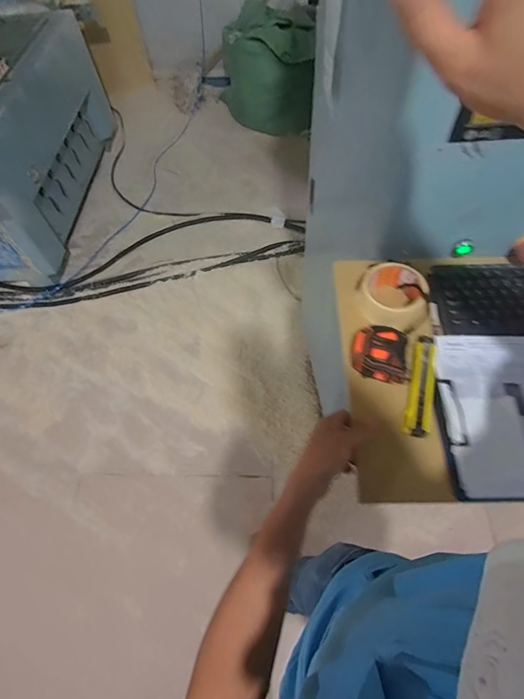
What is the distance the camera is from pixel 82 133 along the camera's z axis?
2.220 m

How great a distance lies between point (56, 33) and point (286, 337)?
2.006m

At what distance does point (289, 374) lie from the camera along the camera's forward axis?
173.5 cm

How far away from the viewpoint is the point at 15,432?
68.03 inches

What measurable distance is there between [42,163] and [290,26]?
161.1 cm

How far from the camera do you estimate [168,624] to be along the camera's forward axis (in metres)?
1.407

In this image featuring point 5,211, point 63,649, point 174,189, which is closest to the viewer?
point 63,649

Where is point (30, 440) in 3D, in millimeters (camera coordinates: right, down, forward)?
(-1049, 410, 1699)

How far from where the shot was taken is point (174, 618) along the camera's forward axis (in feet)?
4.610

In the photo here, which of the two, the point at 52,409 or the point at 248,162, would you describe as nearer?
the point at 52,409

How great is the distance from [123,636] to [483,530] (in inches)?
55.41

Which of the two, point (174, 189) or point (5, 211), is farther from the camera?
point (174, 189)

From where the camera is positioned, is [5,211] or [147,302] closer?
[5,211]

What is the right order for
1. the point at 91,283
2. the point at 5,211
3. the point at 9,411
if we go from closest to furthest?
the point at 5,211
the point at 9,411
the point at 91,283

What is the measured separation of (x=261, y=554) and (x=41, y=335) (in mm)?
1892

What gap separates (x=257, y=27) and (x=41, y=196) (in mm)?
1567

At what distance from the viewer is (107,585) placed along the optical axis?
1488 millimetres

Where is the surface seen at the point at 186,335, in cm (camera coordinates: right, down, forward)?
(-37.4, -6.8, 184.9)

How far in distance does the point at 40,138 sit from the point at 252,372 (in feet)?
5.118

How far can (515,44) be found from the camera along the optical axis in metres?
0.202

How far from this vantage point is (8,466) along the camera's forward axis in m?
1.662

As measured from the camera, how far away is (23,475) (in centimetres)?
162.5

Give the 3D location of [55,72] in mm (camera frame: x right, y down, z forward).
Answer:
(-1086, -1459, 1974)
